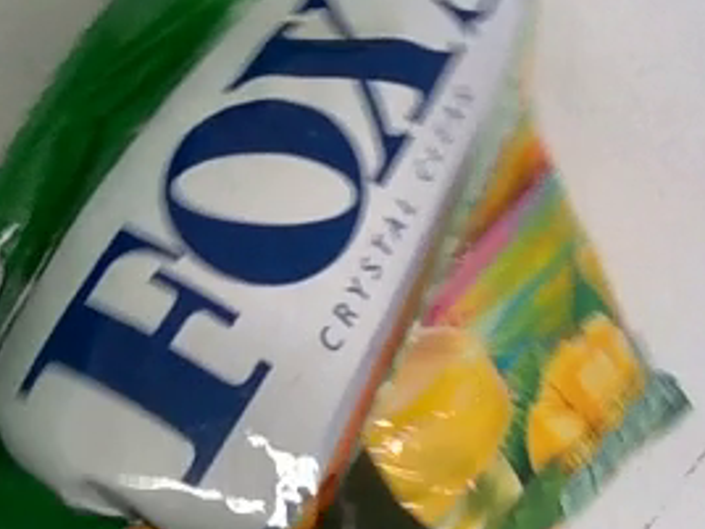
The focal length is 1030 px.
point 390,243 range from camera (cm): 11.3
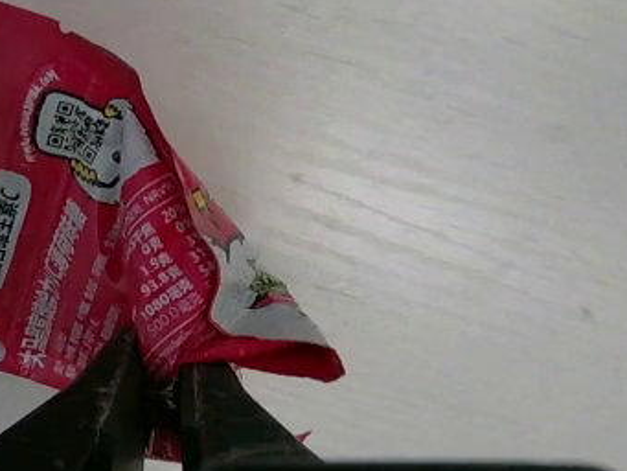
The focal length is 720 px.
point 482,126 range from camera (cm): 16.0
